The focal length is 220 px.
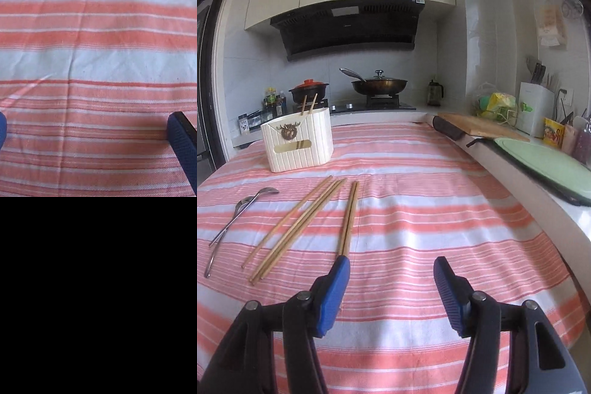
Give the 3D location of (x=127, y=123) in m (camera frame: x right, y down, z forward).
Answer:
(0.016, 0.014, 0.124)

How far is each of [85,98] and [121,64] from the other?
35mm

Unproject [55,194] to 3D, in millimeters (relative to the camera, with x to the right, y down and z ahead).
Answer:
(-20, 49, 103)

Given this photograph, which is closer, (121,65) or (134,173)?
(134,173)

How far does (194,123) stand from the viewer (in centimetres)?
12.4

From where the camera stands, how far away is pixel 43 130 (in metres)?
0.119

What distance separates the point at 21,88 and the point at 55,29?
0.054m

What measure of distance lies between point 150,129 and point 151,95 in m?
0.022

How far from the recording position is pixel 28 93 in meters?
0.130

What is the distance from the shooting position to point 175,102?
0.431ft

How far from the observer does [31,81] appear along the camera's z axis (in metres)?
0.134

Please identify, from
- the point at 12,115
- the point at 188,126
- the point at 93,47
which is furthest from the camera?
the point at 93,47

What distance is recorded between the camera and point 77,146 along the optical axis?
0.116 metres

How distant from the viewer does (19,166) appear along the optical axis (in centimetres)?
10.8

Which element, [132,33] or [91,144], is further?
[132,33]

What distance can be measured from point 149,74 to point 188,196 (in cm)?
7.9

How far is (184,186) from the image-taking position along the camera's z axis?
10.6cm

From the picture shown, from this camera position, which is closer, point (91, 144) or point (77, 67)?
point (91, 144)

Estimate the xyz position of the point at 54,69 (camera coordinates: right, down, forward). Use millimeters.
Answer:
(-28, -18, 139)

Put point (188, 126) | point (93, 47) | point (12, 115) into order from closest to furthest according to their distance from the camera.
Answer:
point (188, 126) < point (12, 115) < point (93, 47)

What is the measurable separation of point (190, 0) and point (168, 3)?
26 millimetres

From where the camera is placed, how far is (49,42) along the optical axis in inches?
5.92

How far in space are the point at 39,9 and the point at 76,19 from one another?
34 millimetres
